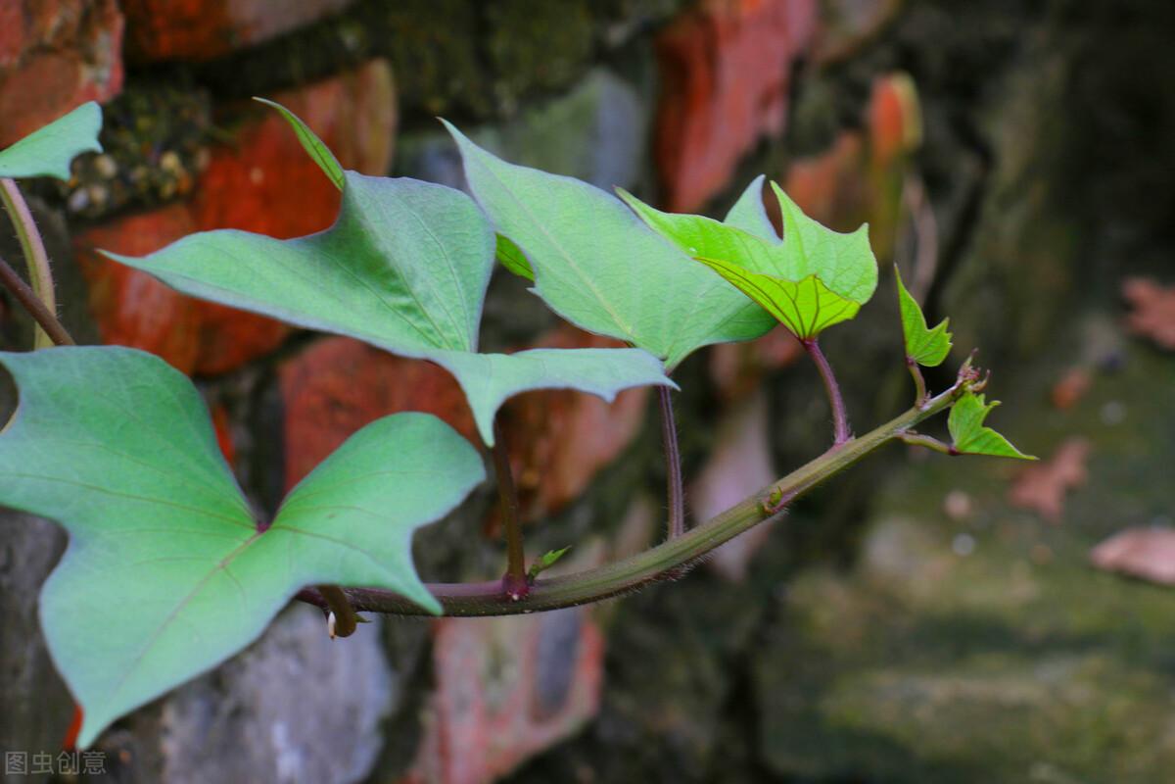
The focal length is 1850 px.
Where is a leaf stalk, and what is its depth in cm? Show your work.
Position in the image: (659, 555)
Opposite edges: (298, 597), (969, 381)
Apparent span = √((969 − 298)² + (597 − 381)²) = 705 px
Actual span ≈ 12.0 cm
Distance = focal length × actual span / apparent span = 1850 × 12.0 / 705 = 31.5 cm
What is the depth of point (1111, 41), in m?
1.210
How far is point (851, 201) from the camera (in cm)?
89.5
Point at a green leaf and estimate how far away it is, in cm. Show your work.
Position in the image: (393, 290)
Opposite edges: (111, 258), (670, 384)
Apparent span = √((670 − 111)² + (384 − 258)²) = 573 px
Actual span ≈ 9.5 cm
Distance = focal length × actual span / apparent span = 1850 × 9.5 / 573 = 30.7 cm
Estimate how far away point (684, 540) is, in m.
0.315
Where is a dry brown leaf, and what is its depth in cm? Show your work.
Position in the image: (1052, 479)
Opposite edges: (1022, 508), (1088, 443)
Apparent span = √((1088 − 1022)² + (508 − 443)²) = 93 px
Actual span ≈ 5.1 cm
Distance = focal length × actual span / apparent span = 1850 × 5.1 / 93 = 101.5 cm
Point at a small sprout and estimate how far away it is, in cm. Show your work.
Position in the image: (975, 429)
Opposite edges: (954, 405), (1018, 459)
Apparent span = √((1018 − 954)² + (459 − 405)²) = 84 px
Actual span ≈ 1.5 cm
Distance = focal length × actual span / apparent span = 1850 × 1.5 / 84 = 33.0 cm
